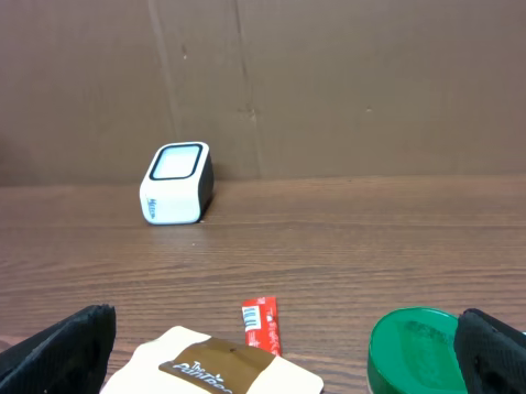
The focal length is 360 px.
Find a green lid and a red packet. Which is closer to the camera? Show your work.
Green lid: at (413, 364), depth: about 18.8 cm
Red packet: at (259, 307), depth: about 34.9 cm
Depths: 18.8 < 34.9
Answer: green lid
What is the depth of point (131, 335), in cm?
34.0
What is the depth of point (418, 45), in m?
0.520
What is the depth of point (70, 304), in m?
0.390
